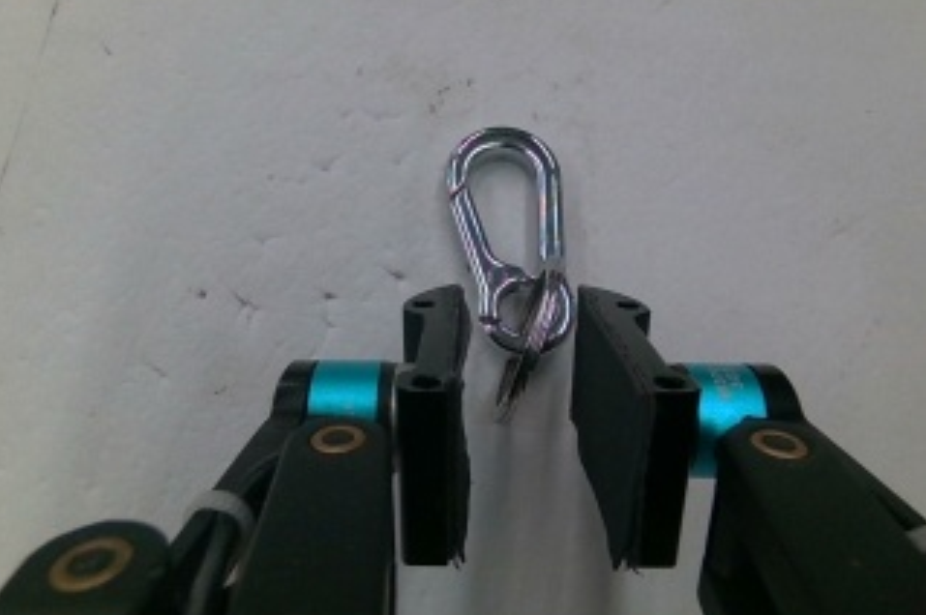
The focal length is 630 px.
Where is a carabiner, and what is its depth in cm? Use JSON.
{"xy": [503, 143], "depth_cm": 13.5}
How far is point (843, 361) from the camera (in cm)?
12.7
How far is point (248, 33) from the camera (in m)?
0.143
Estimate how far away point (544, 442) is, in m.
0.122
